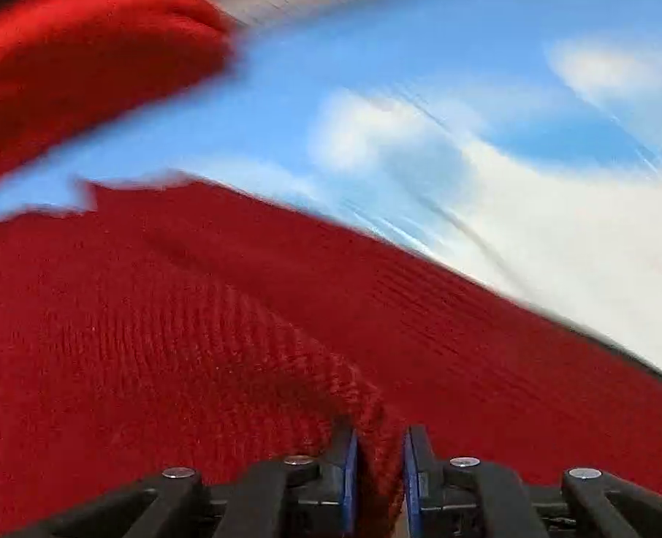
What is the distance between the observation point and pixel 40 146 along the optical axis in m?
0.780

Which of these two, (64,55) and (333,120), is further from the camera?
(64,55)

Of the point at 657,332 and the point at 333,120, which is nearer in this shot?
the point at 657,332

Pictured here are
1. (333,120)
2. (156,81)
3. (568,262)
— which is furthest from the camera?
(156,81)

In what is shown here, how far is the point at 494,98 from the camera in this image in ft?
1.782

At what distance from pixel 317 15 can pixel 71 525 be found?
1.127 metres

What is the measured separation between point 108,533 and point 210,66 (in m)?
0.836

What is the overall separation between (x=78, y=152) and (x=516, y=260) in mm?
695

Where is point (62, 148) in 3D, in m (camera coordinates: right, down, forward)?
(-0.439, -0.200, 0.801)

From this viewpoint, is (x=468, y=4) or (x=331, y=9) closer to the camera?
(x=468, y=4)

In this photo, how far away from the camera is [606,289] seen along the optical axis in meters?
0.295

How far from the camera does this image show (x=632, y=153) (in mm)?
406

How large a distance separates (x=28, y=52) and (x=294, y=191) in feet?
1.717

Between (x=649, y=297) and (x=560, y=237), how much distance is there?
0.078 m

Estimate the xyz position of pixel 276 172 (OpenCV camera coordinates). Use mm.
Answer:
(-53, -93, 519)

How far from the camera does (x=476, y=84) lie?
585mm

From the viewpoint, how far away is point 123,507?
0.077 m

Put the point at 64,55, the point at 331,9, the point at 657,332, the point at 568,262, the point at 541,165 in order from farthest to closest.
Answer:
the point at 331,9 → the point at 64,55 → the point at 541,165 → the point at 568,262 → the point at 657,332

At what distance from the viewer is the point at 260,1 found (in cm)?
120.3

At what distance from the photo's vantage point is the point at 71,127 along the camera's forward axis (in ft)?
2.577

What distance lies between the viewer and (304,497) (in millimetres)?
90

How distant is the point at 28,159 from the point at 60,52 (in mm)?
188

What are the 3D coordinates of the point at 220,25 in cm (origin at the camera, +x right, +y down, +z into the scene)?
(-18.0, -38.4, 79.6)
